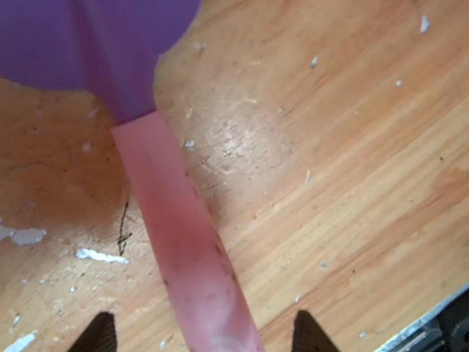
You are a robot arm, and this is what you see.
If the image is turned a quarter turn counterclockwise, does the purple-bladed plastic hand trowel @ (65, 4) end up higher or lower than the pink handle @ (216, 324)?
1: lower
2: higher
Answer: 1
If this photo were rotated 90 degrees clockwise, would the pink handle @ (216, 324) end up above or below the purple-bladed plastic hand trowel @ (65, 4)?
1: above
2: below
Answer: 2
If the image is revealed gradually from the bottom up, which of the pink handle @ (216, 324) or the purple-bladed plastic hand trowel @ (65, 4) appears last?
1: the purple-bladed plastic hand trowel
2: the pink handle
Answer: 1
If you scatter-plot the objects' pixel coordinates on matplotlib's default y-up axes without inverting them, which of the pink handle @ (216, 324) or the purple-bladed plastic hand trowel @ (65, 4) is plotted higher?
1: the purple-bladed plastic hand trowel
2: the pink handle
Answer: 2
